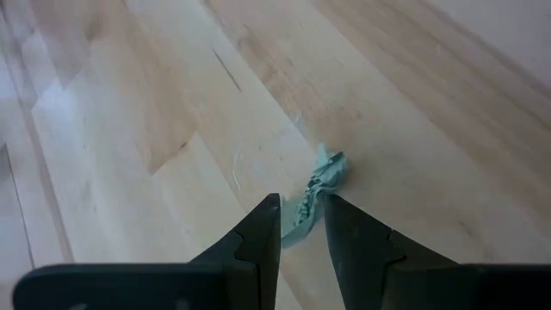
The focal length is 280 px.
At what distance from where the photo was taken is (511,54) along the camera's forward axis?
100 mm

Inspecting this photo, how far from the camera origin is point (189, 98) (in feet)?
0.537

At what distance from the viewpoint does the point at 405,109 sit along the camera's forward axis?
0.113m

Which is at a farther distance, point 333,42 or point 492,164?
point 333,42

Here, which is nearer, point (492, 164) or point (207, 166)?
point (492, 164)

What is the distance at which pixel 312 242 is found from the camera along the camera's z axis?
121 millimetres

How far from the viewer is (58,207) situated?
0.205 m

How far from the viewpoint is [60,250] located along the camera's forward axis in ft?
0.647

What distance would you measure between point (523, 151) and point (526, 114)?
0.013 m

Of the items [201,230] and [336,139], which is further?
[201,230]

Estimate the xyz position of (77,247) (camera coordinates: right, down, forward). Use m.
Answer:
(-0.138, 0.062, 0.190)

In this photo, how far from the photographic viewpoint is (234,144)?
14.6 centimetres

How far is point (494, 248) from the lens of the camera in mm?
95

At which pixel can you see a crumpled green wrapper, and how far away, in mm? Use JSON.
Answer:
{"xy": [314, 191], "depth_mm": 117}

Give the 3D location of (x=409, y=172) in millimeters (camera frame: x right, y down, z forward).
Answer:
(52, 6, 109)

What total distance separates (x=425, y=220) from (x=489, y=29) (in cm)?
7.6

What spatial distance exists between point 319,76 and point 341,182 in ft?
0.165

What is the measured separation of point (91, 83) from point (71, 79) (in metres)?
0.029
